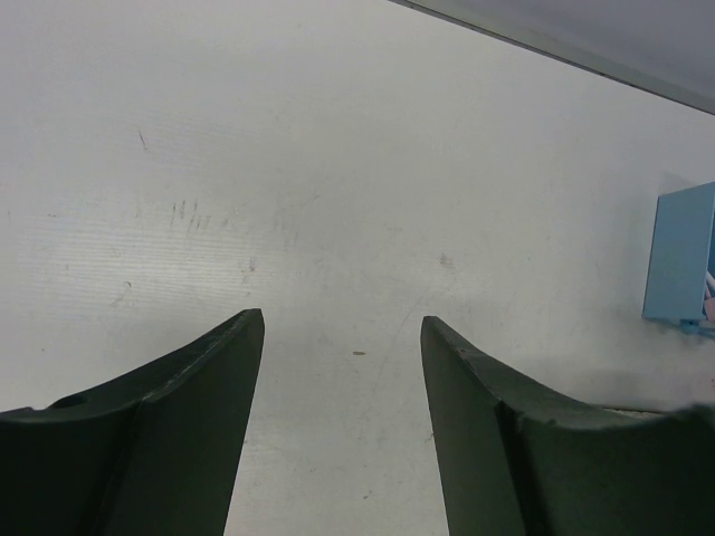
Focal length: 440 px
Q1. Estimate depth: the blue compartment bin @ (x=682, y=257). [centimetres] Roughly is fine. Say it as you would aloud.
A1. fifty-two centimetres

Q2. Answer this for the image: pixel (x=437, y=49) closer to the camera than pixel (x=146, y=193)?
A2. no

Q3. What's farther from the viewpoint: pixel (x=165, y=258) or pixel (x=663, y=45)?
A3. pixel (x=663, y=45)

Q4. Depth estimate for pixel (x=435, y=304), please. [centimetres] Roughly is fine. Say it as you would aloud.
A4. forty-four centimetres

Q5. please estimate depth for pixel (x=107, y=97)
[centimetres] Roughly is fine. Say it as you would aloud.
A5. thirty-four centimetres

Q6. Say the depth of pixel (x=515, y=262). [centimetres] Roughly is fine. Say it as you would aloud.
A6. forty-eight centimetres

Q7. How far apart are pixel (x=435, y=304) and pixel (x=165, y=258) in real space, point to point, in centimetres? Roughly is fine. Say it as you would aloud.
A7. twenty-five centimetres

